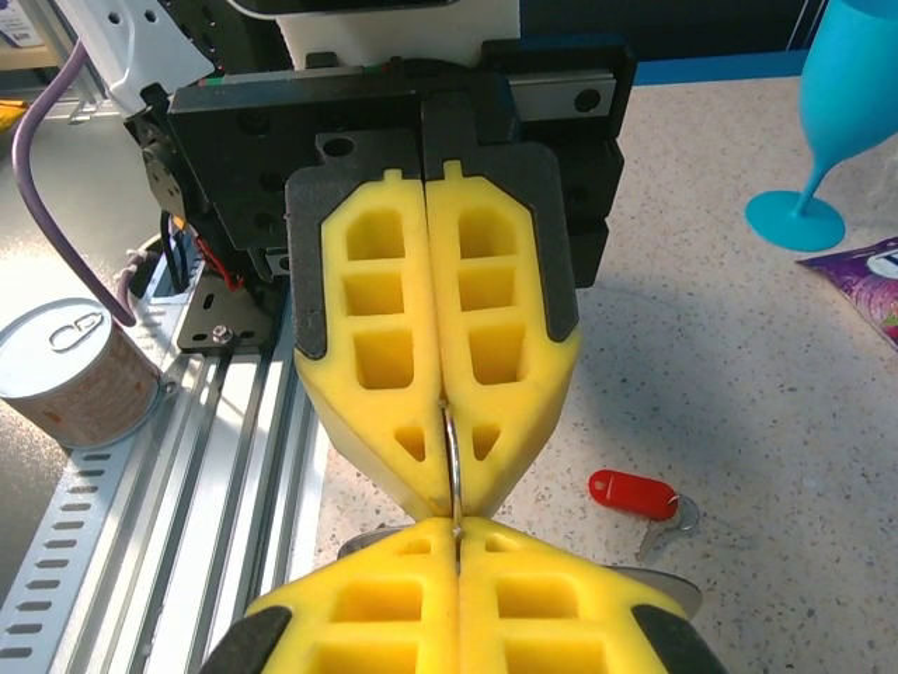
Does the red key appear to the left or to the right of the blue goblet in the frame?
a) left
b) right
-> a) left
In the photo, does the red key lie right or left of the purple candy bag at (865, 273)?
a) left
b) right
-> a) left
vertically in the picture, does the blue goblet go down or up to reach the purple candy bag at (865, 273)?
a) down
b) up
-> a) down
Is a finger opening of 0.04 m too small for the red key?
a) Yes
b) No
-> b) No
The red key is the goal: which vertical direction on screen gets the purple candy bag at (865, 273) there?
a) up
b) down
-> b) down
